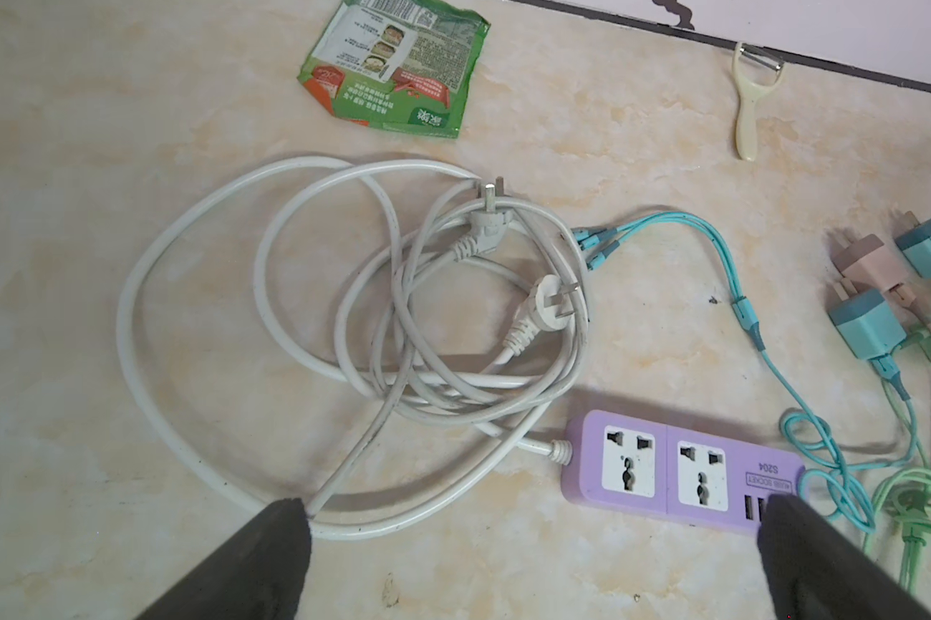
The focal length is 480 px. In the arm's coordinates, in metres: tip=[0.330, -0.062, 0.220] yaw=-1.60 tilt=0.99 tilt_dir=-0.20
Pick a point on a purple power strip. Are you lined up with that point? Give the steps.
Purple power strip: at (644, 466)
Where the gripper would land if lowered vertically: (434, 537)
Error right in the image ≈ 0.120 m
Error up in the image ≈ 0.034 m
Image right, in the arm's axes = (cos(yaw), sin(yaw)) = (cos(-1.60), sin(-1.60)) = (-0.029, -1.000)
Image up, in the arm's axes = (-sin(yaw), cos(yaw)) = (1.000, -0.029)
Move = error right × image right + error up × image up = 0.120 × (-0.029, -1.000) + 0.034 × (1.000, -0.029) = (0.031, -0.121) m
New position = tip + move = (0.330, -0.062) + (0.031, -0.121) = (0.361, -0.183) m
Distance to move = √(0.031² + (-0.121)²) = 0.125 m
Lined up (within 0.02 m)? 0.125 ≥ 0.02, so no
